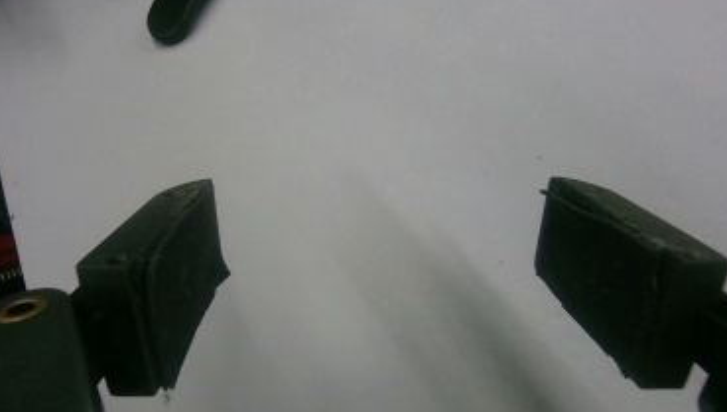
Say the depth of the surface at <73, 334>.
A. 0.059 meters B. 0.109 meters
A

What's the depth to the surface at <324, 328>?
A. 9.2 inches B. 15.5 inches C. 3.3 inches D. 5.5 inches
D

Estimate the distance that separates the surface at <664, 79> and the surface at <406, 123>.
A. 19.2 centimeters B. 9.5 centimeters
B

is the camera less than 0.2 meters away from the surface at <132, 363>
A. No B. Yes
B

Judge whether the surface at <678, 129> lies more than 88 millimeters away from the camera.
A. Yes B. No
A

